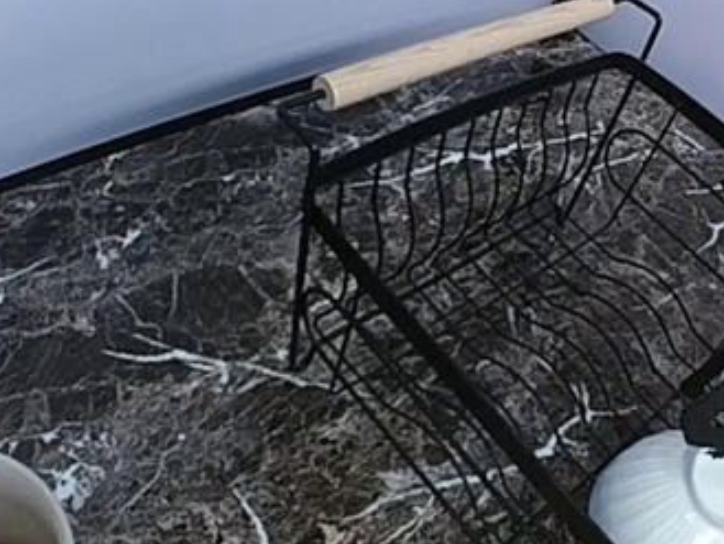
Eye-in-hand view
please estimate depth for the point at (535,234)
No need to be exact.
About 60 cm.
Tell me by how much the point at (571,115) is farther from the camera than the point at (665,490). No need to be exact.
About 36 cm.
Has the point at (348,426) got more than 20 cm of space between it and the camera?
Yep.
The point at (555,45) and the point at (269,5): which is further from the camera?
The point at (555,45).
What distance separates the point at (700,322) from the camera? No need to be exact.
About 57 cm.
